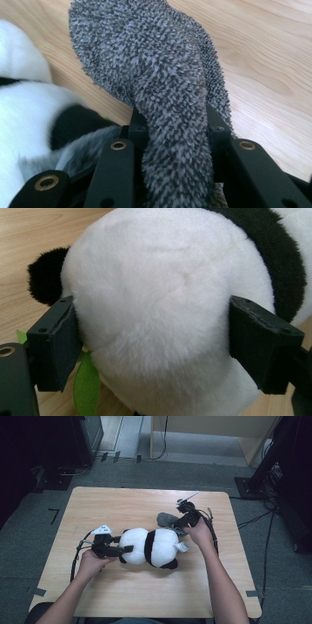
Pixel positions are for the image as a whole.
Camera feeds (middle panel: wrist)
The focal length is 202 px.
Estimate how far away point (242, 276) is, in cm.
9.5
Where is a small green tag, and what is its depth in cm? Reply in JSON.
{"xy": [86, 384], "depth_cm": 9.4}
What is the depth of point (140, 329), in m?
0.088
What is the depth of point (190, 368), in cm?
8.2
